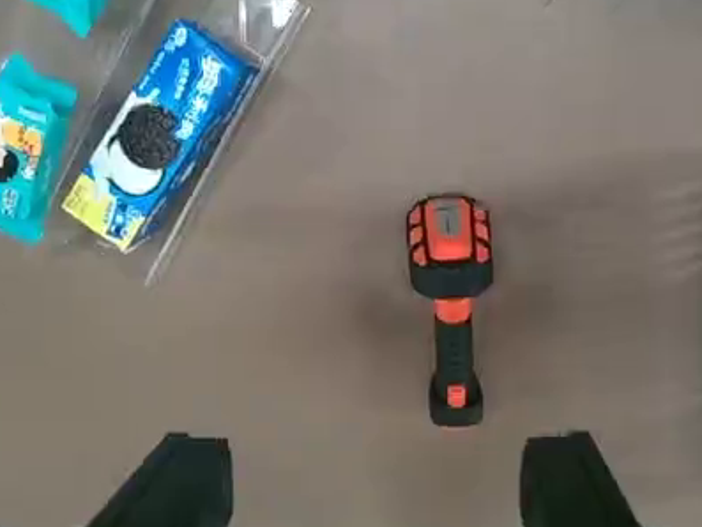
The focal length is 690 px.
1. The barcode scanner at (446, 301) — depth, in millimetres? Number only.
558
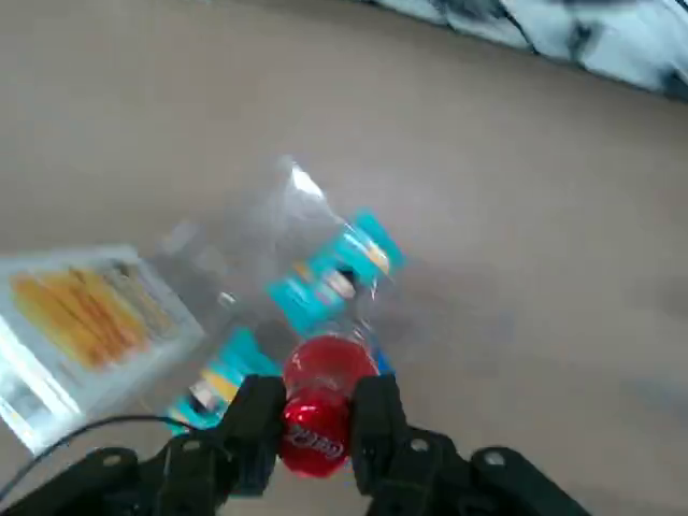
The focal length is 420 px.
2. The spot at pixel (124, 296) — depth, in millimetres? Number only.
295
